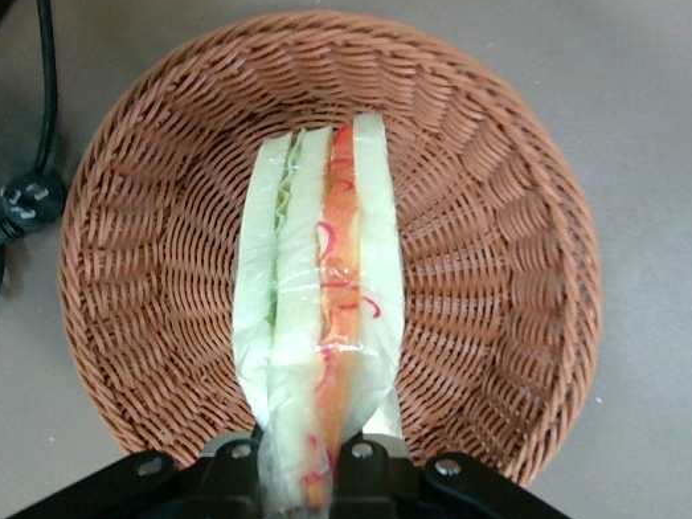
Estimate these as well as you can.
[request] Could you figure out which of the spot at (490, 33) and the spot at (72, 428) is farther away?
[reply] spot at (72, 428)
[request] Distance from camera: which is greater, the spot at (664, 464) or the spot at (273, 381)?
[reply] spot at (664, 464)
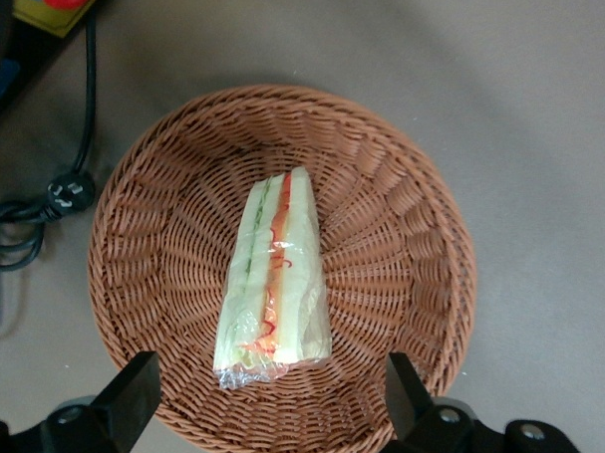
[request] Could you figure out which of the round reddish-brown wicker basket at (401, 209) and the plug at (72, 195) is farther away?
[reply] plug
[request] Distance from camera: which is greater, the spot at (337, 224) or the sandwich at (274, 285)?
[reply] spot at (337, 224)
